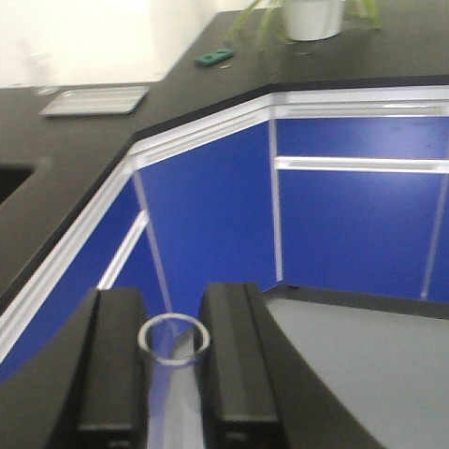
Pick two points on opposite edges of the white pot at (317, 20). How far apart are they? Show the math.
Actual span ≈ 14.6 cm
Endpoints: (284, 20), (341, 20)
Span in the image = 341 - 284 = 57 px
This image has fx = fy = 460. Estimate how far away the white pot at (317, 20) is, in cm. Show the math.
Distance = focal length × actual span / span in the image = 460 × 14.6 / 57 = 117.8 cm
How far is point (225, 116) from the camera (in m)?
1.071
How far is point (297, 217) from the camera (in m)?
1.295
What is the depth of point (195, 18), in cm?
145.3
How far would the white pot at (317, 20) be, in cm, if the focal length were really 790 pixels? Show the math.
Distance = focal length × actual span / span in the image = 790 × 14.6 / 57 = 202.4 cm
